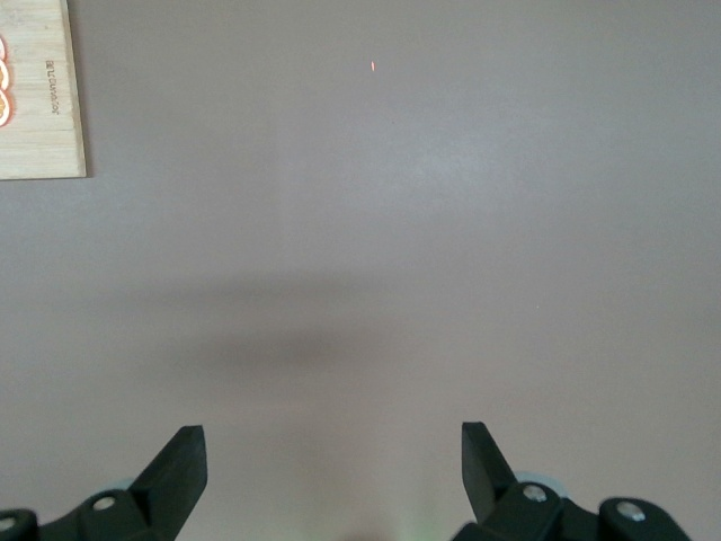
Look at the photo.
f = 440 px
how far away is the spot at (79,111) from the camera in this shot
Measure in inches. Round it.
24in.
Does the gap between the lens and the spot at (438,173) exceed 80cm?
No.
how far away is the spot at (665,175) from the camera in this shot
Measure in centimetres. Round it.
61cm.
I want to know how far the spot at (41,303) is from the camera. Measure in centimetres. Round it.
65cm.
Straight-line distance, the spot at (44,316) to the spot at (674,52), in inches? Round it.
38in.
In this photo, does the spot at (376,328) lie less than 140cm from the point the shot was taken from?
Yes.
